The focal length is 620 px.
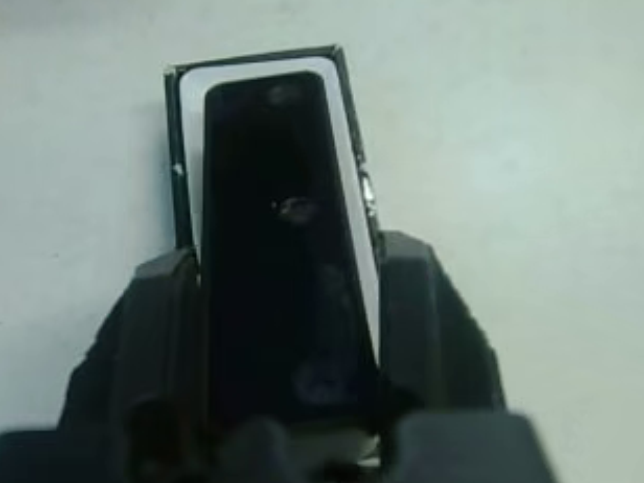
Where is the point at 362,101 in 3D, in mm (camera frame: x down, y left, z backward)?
(-43, -12, -196)

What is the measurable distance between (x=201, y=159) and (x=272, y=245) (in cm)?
3.5

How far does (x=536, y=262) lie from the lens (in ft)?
0.583

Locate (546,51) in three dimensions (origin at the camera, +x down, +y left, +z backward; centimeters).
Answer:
(-5.9, -7.0, -20.5)

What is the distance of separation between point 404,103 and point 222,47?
6.1 centimetres

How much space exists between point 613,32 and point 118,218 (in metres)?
0.166

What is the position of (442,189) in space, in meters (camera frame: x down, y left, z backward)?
(-0.015, -0.035, -0.186)

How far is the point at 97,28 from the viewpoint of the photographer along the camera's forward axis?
8.00 inches

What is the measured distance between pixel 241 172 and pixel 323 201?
22 millimetres

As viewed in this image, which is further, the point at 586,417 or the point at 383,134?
the point at 383,134

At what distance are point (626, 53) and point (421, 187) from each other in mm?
81

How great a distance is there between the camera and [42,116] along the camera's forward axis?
19.0 centimetres

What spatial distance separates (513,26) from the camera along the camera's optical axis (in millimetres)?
208

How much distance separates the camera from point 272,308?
0.132 metres

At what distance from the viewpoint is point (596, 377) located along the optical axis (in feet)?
0.544

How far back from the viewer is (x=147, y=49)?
0.659ft

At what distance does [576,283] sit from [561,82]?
0.065 m

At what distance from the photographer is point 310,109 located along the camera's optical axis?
6.34 inches

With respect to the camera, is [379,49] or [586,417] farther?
[379,49]

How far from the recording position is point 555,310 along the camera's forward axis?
17.2cm
